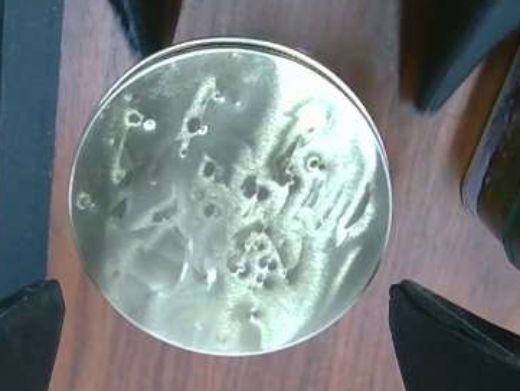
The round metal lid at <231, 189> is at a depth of 14 cm.
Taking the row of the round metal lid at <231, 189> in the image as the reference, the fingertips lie below it.
